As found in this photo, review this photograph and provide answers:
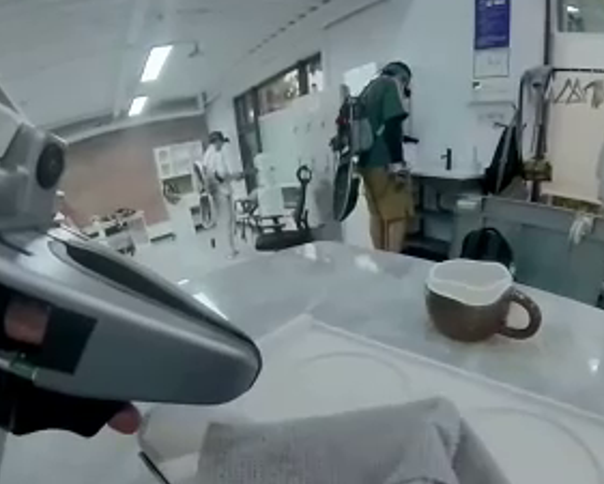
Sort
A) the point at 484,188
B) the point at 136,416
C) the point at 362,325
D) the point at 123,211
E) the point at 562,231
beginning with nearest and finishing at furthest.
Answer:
the point at 136,416 → the point at 362,325 → the point at 562,231 → the point at 484,188 → the point at 123,211

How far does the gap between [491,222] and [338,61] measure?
2556 millimetres

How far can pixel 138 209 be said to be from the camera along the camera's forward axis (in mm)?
6476

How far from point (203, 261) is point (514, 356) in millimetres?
4858

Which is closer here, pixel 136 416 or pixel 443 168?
pixel 136 416

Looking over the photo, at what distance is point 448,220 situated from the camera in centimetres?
260.7

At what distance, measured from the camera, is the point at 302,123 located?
368.5cm

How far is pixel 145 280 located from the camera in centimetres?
14.3

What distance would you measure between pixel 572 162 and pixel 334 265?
7.640ft

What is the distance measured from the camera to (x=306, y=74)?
14.730ft

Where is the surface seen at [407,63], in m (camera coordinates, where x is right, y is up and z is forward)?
(0.821, 1.617, 2.814)

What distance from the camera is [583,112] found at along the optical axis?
1.764 m

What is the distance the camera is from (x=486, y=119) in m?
2.259

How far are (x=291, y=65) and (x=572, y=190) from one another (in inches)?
158.61

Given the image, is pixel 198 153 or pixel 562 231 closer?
pixel 562 231

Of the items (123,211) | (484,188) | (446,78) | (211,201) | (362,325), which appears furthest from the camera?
(123,211)

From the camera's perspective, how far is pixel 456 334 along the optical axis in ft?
0.998

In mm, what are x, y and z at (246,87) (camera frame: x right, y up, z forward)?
(-1008, 2650, 5892)

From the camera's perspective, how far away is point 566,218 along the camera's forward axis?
151.5 centimetres

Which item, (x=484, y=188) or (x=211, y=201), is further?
(x=211, y=201)

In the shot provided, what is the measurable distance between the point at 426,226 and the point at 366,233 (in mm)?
569

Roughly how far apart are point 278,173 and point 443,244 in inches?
129.88

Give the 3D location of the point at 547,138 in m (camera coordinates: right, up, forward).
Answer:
(1.672, 0.882, 2.014)
